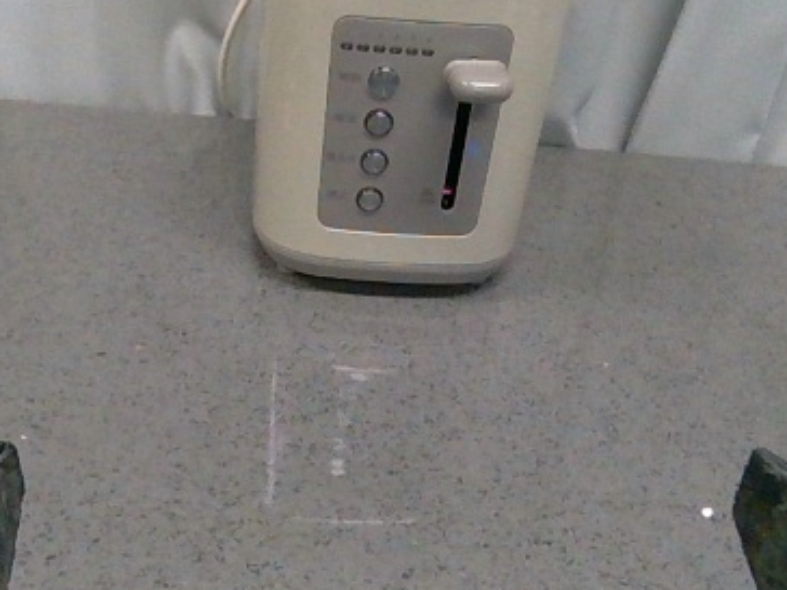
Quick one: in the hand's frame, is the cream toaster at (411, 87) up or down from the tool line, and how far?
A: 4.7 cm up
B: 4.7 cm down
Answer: B
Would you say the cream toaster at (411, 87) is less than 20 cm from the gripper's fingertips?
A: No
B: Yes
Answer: A
